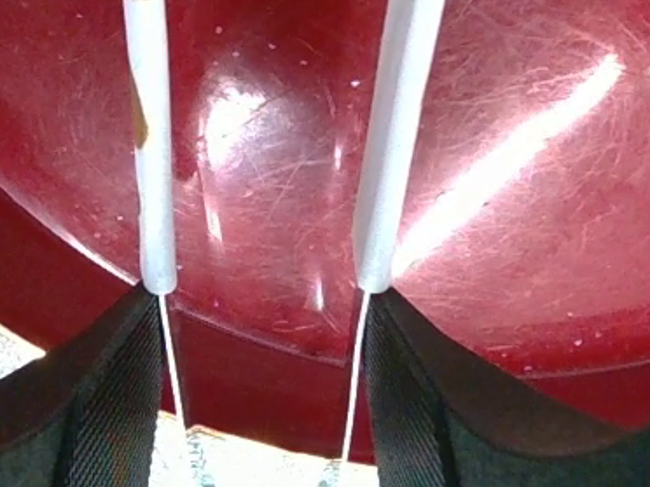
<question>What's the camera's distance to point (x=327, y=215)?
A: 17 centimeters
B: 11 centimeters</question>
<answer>A</answer>
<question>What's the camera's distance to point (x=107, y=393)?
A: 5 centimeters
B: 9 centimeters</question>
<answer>B</answer>
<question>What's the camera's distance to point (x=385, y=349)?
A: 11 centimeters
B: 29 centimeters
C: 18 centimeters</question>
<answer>A</answer>
